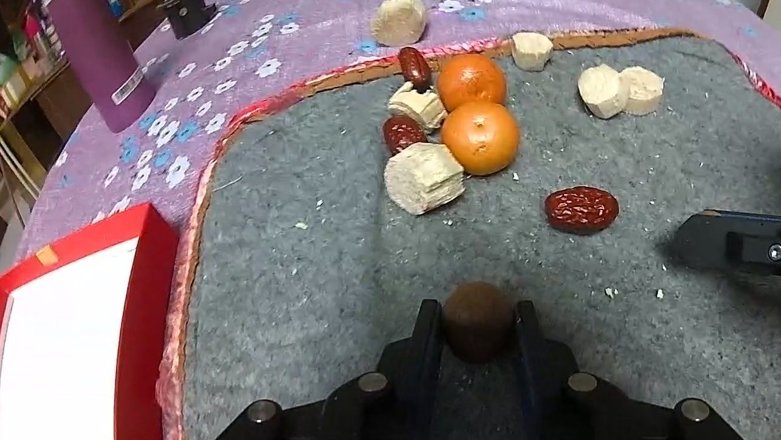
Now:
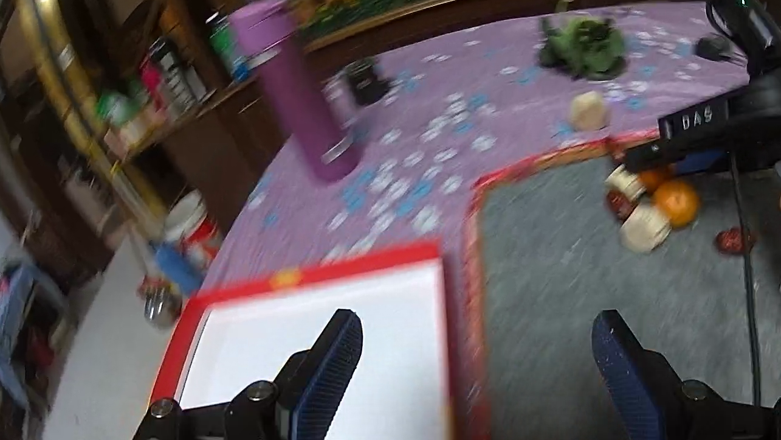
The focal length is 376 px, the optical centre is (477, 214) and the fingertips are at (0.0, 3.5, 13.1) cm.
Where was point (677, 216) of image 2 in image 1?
[476, 156]
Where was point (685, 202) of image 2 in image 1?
[493, 134]
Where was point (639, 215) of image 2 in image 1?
[410, 153]
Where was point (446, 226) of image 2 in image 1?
[189, 180]
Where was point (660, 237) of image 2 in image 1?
[445, 191]
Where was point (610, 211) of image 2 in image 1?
[384, 149]
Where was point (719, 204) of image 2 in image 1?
[560, 148]
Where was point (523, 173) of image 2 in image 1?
[286, 102]
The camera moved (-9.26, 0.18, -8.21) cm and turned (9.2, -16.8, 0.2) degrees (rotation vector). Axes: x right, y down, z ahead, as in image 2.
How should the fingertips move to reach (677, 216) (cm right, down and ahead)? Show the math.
Match in image 1: (476, 156)
Lens distortion: too large to triangulate
Depth ≈ 23.5 cm
Right of the camera ≈ 13.9 cm
Down from the camera ≈ 0.2 cm
Offset = (right, down, depth) − fingertips = (13.9, 0.2, 23.5) − (0.0, 3.5, 13.1) = (13.9, -3.3, 10.4) cm
Between the fingers? no
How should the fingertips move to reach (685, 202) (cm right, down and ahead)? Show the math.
Match in image 1: (493, 134)
Lens distortion: too large to triangulate
Depth ≈ 23.4 cm
Right of the camera ≈ 14.5 cm
Down from the camera ≈ -0.8 cm
Offset = (right, down, depth) − fingertips = (14.5, -0.8, 23.4) − (0.0, 3.5, 13.1) = (14.5, -4.3, 10.3) cm
Between the fingers? no
